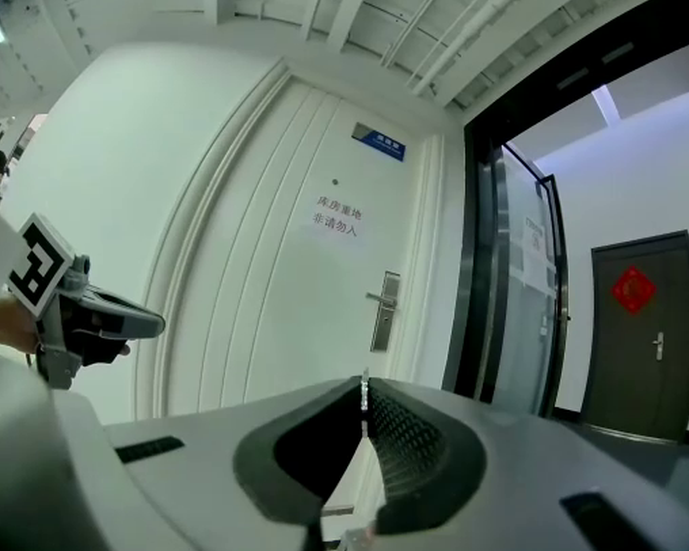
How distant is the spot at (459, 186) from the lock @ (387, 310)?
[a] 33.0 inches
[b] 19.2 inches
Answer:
[a] 33.0 inches
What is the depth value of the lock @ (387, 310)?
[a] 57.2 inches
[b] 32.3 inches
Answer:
[b] 32.3 inches
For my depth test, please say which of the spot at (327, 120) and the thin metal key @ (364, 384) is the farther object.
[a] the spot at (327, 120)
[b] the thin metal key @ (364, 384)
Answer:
[a] the spot at (327, 120)
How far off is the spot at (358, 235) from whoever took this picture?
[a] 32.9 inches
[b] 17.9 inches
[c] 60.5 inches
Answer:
[a] 32.9 inches
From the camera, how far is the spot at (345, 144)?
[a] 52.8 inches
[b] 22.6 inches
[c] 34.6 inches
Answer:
[c] 34.6 inches
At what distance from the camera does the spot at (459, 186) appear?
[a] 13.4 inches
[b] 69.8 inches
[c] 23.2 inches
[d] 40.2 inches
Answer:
[d] 40.2 inches
